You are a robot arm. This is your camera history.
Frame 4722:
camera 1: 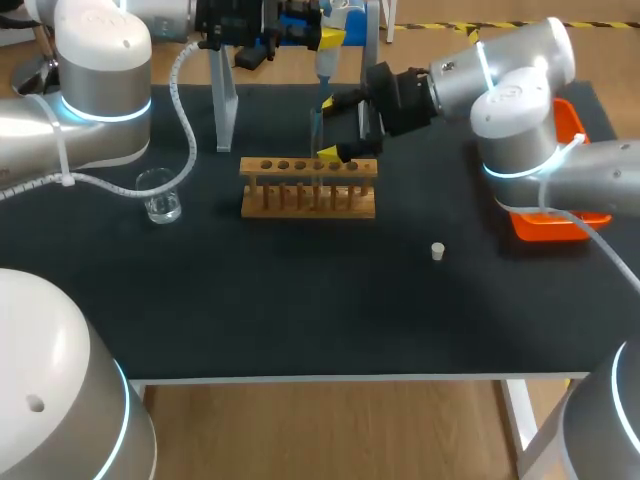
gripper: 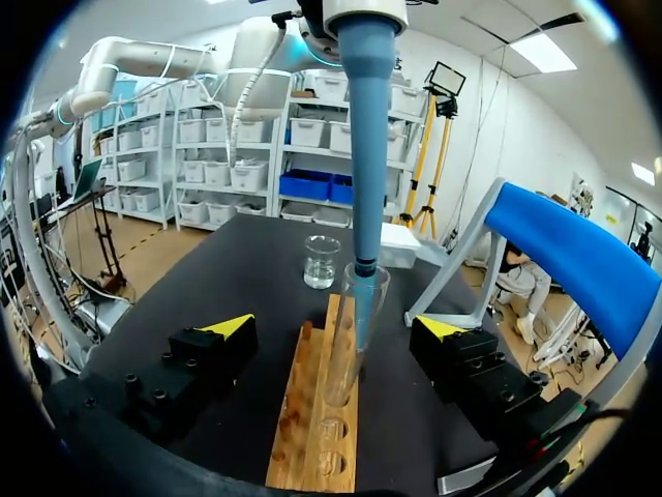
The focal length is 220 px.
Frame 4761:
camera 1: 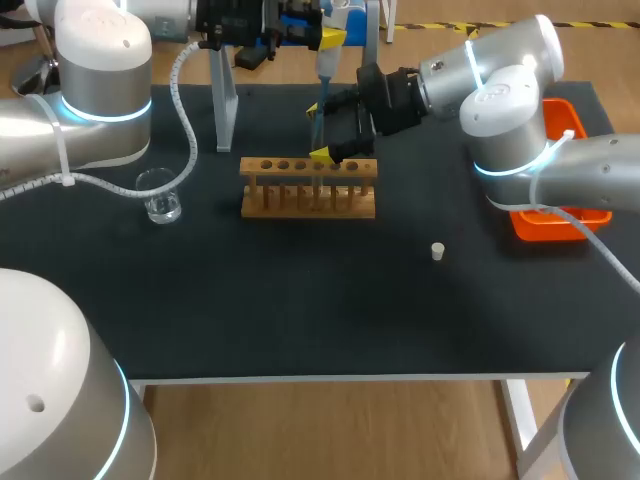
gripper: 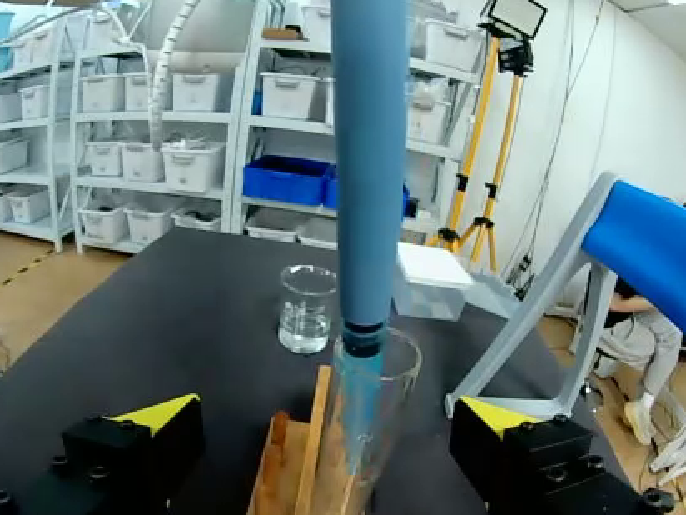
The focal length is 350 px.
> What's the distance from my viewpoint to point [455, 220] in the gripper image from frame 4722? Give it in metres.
2.33 meters
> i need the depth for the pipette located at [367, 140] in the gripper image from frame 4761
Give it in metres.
0.06 meters
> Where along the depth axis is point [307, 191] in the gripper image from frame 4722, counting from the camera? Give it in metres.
1.75 meters
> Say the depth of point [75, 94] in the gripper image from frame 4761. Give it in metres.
1.54 meters
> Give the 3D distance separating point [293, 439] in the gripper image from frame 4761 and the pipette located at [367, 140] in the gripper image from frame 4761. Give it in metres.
0.26 meters
